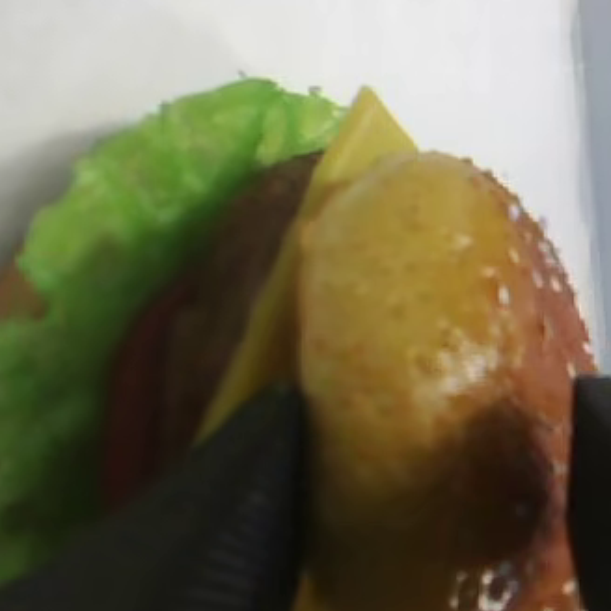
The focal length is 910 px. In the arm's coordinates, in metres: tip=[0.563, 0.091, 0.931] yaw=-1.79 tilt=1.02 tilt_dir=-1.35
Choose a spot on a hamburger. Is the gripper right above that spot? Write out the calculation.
Hamburger: at (393, 425)
Spot straight below the gripper: (439, 478)
Gap right in the picture ≈ -0.018 m
Gap up in the picture ≈ 0.010 m
Picture right, in the arm's axes = (cos(yaw), sin(yaw)) = (cos(-1.79), sin(-1.79)) = (-0.217, -0.976)
Picture up, in the arm's axes = (-sin(yaw), cos(yaw)) = (0.976, -0.217)
Move = gap right * picture right + gap up * picture up = -0.018 * (-0.217, -0.976) + 0.010 * (0.976, -0.217) = (0.014, 0.015) m
Goal = tip + move = (0.563, 0.091) + (0.014, 0.015) = (0.577, 0.106) m
Length of the move = sqrt(0.014^2 + 0.015^2) = 0.021 m
Lined up (within 0.02 m)? 0.021 >= 0.02, so no
